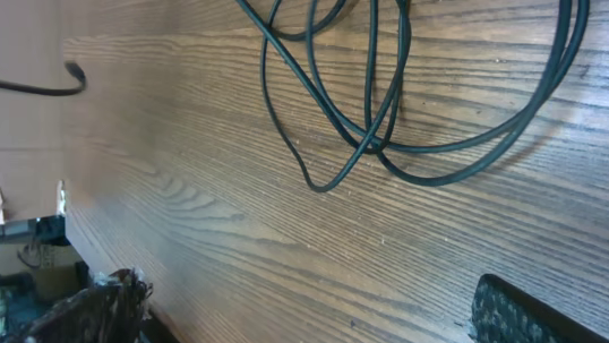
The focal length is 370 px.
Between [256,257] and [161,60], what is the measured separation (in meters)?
0.263

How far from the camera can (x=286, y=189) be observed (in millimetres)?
297

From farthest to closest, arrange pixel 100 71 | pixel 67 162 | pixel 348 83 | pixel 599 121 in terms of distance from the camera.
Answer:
pixel 67 162
pixel 100 71
pixel 348 83
pixel 599 121

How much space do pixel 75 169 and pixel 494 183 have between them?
77.5 cm

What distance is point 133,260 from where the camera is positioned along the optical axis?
55.2 cm

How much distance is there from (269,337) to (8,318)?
128.73 inches

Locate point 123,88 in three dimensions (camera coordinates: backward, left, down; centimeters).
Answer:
(-52.3, 25.6, -11.8)

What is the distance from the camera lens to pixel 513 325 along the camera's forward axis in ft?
0.257

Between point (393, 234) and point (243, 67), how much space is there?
0.194 metres

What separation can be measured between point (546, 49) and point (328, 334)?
0.762 ft

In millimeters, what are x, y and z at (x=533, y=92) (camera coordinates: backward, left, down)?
(-168, -108, -37)

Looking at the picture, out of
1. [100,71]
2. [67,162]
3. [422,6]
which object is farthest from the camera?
[67,162]

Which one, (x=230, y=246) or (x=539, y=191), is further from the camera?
(x=230, y=246)

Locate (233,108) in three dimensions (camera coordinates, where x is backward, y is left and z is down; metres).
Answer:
(-0.338, 0.065, -0.058)

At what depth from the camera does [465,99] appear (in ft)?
0.625

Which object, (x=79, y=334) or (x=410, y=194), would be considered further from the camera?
(x=410, y=194)

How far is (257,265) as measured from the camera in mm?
334

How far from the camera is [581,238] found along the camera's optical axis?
16.1 cm

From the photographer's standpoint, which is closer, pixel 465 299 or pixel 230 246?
pixel 465 299

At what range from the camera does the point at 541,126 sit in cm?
16.7

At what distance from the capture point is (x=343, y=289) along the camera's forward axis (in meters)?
0.265

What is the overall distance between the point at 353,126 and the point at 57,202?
2.644ft

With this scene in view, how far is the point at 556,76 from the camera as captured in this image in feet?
0.525
